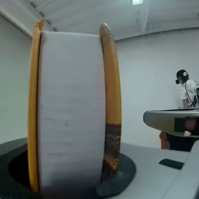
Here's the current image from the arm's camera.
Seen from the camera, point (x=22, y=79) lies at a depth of 44.6 inches.
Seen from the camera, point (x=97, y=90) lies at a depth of 3.3 inches.
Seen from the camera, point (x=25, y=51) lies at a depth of 46.8 inches.
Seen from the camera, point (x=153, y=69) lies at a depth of 84.7 inches.
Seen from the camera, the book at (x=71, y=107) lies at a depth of 2.9 inches.
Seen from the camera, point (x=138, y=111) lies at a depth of 83.0 inches.
